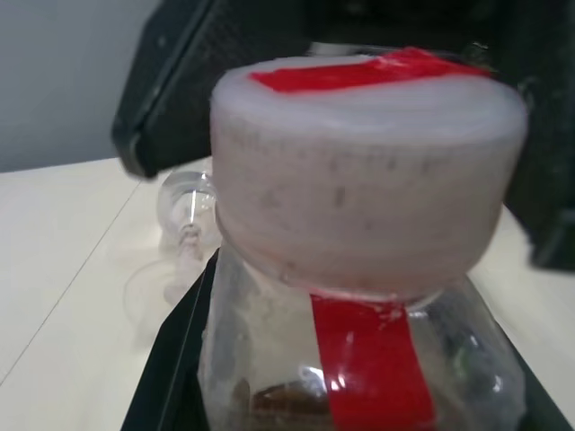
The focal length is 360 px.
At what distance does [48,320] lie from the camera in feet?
0.889

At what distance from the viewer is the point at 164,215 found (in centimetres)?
29.1

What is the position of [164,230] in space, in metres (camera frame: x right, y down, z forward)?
(-0.104, 0.010, 0.297)

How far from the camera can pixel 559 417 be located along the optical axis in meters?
0.059

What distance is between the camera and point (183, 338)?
0.064 m

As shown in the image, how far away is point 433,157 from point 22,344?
1.015ft

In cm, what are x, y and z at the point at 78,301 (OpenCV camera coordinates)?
(-17.1, 6.8, 28.5)

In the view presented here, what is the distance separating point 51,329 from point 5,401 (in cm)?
5.5

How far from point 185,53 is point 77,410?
0.232m

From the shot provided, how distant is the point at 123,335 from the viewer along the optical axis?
0.250 meters

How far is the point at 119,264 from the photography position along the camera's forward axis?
1.049 feet

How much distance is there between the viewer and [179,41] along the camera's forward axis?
0.176 feet

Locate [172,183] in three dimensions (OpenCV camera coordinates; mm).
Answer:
(-97, -29, 293)

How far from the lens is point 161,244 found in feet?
1.100

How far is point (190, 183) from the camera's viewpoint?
0.290 metres
